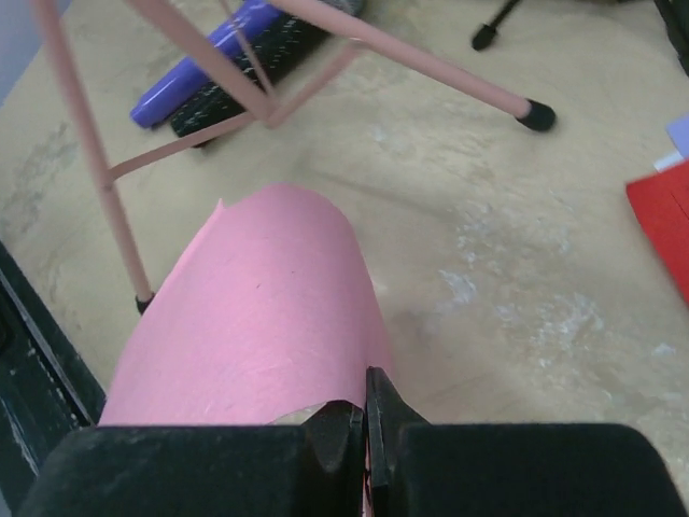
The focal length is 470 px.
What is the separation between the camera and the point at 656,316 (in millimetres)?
277

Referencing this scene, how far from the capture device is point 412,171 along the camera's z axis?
0.385 meters

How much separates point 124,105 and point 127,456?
0.654m

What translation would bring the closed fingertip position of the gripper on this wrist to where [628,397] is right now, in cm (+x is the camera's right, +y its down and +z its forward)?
(16.7, 4.8, 12.7)

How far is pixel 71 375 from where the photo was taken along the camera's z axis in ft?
1.668

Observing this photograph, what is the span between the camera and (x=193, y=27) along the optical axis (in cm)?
32.3

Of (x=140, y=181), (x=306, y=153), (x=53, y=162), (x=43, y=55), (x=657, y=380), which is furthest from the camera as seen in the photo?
(x=43, y=55)

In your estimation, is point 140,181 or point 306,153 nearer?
point 306,153

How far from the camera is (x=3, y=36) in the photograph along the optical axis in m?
0.727

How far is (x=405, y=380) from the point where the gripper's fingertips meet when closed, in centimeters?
20.4

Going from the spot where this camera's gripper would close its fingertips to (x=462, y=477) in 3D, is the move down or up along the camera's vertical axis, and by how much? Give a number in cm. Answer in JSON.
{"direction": "up", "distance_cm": 2.3}

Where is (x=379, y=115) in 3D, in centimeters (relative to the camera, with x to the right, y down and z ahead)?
(3.2, -12.7, 41.7)

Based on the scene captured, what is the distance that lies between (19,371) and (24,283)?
0.366ft

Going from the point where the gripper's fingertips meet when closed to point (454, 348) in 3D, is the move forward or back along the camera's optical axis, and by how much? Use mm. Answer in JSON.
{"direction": "forward", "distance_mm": 184}

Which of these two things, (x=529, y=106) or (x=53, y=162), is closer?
(x=529, y=106)

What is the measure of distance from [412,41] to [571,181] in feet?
0.655

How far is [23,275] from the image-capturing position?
599 mm

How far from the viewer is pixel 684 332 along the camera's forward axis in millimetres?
268

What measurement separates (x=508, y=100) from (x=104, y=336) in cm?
44.9

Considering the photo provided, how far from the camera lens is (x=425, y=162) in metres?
0.382

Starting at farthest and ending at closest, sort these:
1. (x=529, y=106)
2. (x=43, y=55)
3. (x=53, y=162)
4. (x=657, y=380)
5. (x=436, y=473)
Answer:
(x=43, y=55) > (x=53, y=162) > (x=529, y=106) > (x=657, y=380) > (x=436, y=473)

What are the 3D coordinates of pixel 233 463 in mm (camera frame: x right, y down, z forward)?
(-8, 14, 32)

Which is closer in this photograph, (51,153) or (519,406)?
(519,406)

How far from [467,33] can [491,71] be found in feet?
0.155

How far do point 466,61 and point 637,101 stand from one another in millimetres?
139

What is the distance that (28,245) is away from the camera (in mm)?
609

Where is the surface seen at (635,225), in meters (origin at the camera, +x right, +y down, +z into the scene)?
(0.193, -0.022, 0.297)
